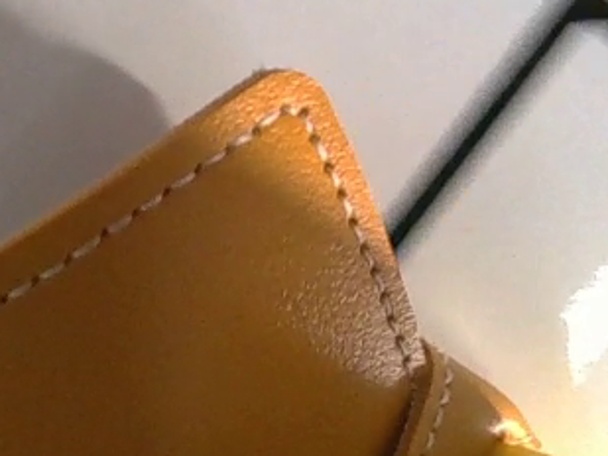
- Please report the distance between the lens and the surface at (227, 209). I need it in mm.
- 68 millimetres
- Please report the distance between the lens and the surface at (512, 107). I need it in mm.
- 96 millimetres
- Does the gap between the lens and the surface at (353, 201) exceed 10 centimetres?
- No
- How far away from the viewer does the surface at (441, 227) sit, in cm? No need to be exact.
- 10 centimetres
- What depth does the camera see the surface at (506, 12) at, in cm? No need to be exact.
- 9 centimetres
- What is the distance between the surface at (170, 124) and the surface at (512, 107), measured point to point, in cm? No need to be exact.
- 4 centimetres
